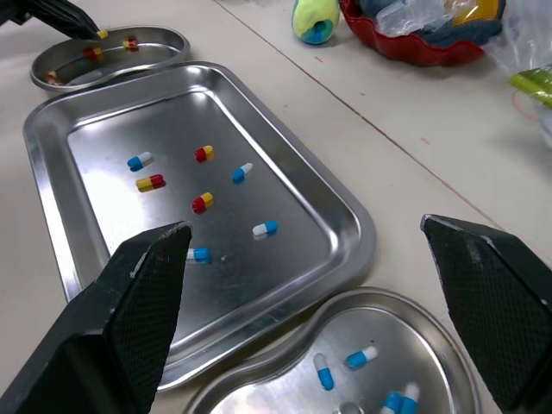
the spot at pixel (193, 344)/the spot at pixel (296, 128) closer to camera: the spot at pixel (193, 344)
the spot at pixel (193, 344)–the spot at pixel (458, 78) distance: 42.8 cm
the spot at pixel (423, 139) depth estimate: 34.3 cm
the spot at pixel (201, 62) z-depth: 37.9 cm
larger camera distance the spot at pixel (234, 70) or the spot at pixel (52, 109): the spot at pixel (234, 70)
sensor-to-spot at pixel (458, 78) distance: 41.9 cm
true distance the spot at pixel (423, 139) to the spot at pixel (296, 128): 13.0 cm
